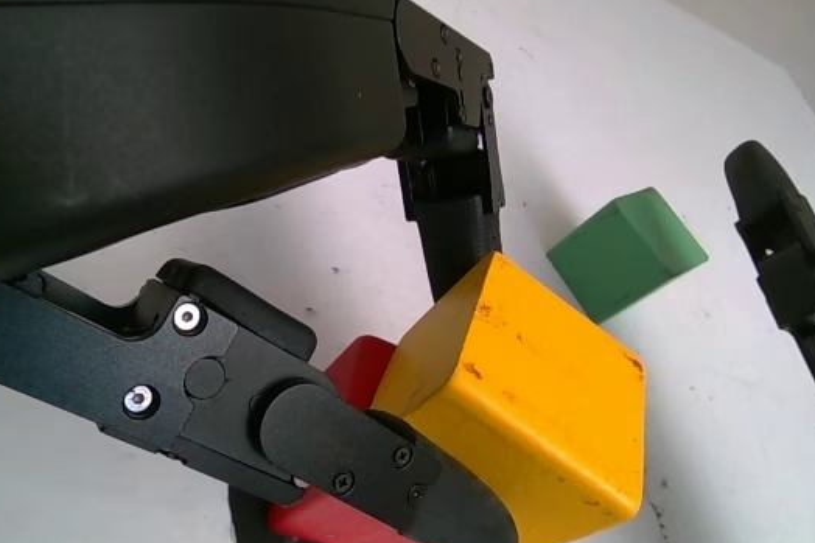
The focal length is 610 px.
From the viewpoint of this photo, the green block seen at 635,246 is 28.7 centimeters away.
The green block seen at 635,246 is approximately 6.2 centimeters in width.
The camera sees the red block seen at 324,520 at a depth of 15.9 centimeters.
